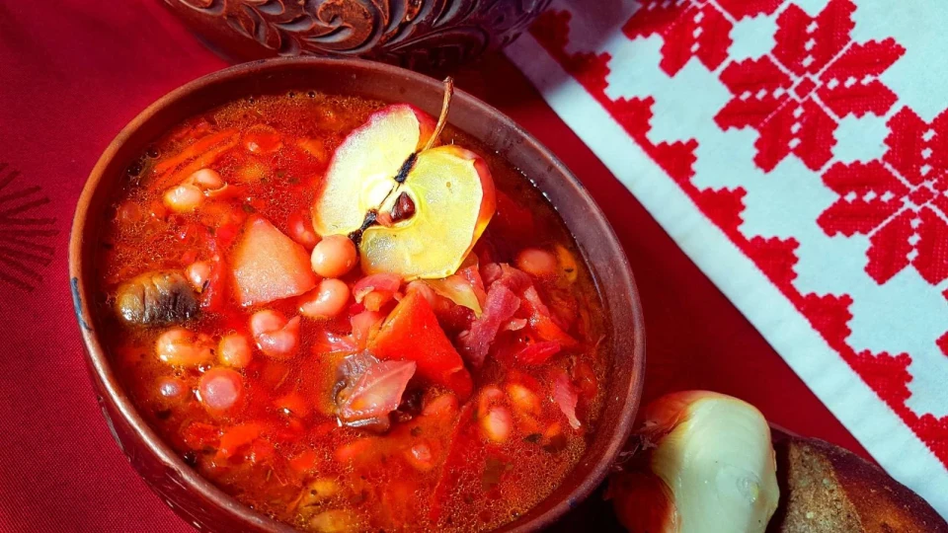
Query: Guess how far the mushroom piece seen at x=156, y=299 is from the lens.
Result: 29.1 centimeters
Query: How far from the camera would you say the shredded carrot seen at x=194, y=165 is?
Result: 31.8 centimeters
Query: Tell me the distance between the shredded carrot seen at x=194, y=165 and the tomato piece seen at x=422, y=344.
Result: 8.2 centimeters
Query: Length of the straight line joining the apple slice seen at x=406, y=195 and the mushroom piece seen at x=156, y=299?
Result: 6.9 centimeters
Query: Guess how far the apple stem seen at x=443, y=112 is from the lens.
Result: 30.5 centimeters
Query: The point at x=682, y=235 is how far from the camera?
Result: 41.9 centimeters
